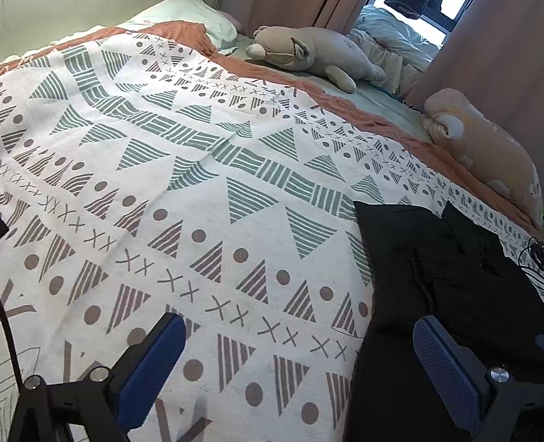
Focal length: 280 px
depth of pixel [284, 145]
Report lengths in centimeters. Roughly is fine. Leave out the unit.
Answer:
44
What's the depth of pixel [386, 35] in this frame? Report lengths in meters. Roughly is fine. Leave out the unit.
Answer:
1.17
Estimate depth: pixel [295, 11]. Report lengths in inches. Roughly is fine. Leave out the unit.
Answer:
43
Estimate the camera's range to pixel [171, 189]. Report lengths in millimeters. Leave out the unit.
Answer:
294
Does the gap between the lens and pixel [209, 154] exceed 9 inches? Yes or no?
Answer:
yes
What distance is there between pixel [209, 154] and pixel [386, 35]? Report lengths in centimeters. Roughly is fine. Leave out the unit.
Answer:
142
